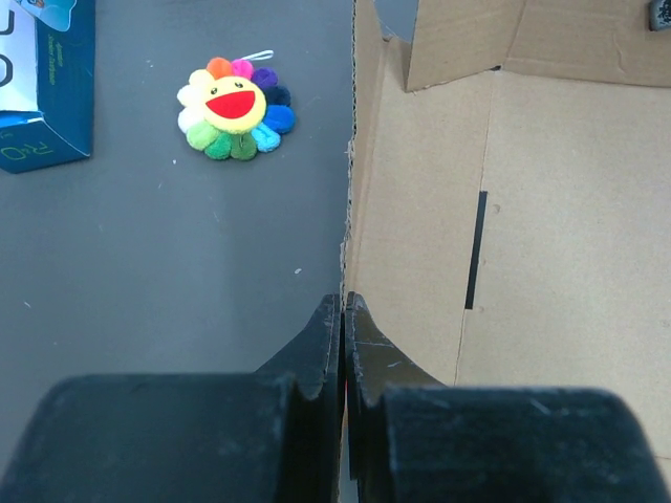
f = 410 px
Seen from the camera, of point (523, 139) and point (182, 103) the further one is point (182, 103).
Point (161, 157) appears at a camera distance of 10.0 inches.
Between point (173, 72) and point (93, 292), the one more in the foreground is point (93, 292).
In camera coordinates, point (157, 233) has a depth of 9.2 inches.
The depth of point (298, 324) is 8.6 inches.
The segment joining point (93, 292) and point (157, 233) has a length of 1.8 inches.
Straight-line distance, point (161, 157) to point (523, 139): 8.3 inches.
